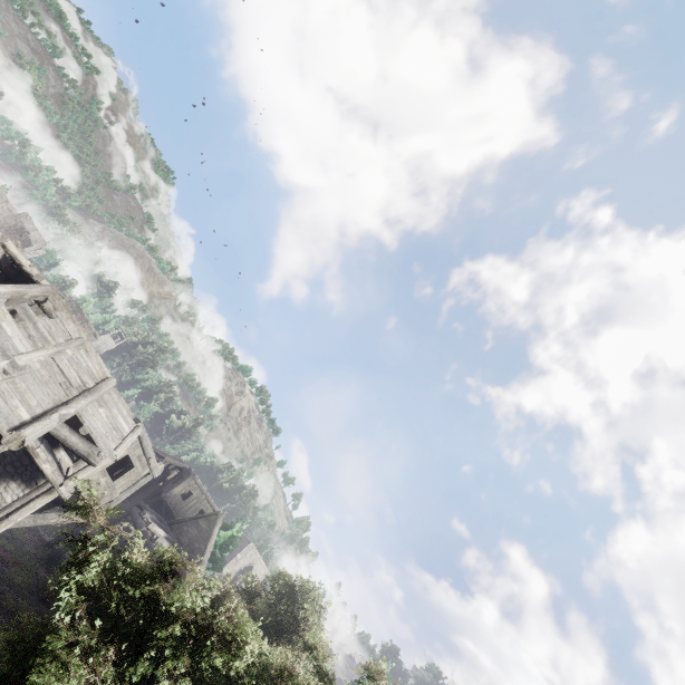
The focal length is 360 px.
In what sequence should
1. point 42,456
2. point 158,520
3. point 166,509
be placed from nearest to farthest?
point 42,456, point 158,520, point 166,509

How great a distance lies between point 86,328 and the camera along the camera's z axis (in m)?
41.0

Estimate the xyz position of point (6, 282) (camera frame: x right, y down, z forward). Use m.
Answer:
(-16.63, -2.95, 17.70)

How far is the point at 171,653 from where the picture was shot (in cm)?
709

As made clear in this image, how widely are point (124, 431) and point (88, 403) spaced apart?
235cm

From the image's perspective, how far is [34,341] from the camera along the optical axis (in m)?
12.8

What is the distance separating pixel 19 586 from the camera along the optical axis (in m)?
18.2

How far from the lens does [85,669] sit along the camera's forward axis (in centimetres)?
593

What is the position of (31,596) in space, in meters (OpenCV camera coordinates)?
(-15.99, 13.02, 18.57)

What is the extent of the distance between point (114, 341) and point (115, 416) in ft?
253

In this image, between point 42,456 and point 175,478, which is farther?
point 175,478

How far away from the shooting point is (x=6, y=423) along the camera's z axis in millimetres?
10139

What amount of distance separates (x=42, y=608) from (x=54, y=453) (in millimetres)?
9778

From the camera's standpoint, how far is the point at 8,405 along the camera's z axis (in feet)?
34.6

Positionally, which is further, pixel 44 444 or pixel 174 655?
pixel 44 444

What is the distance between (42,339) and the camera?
43.4 feet

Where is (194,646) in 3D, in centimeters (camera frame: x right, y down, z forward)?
(-307, 629, 747)

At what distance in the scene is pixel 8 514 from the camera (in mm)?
12243

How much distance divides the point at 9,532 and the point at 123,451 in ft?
52.2

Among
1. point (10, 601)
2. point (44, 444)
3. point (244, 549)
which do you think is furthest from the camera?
point (244, 549)

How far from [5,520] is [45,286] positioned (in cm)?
874

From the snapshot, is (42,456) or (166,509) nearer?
(42,456)

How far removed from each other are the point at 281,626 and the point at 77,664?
1059 cm
